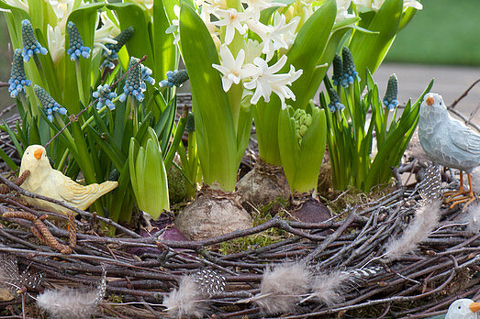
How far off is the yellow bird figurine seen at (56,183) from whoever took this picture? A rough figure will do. 101 cm from the camera.
